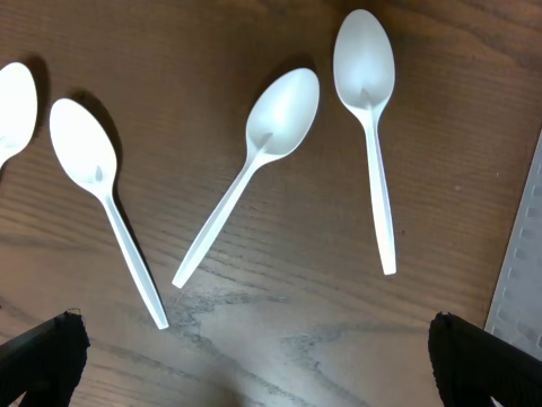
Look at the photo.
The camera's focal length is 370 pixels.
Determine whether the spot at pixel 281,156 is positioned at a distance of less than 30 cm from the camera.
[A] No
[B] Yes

B

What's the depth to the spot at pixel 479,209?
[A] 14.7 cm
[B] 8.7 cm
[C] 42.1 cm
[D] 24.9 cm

D

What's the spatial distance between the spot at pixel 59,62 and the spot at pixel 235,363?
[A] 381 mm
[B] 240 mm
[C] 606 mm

B

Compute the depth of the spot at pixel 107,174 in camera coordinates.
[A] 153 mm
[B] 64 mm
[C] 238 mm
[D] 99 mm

C

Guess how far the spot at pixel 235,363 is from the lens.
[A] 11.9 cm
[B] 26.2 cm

B

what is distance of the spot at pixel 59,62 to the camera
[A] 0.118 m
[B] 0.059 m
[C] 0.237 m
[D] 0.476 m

C

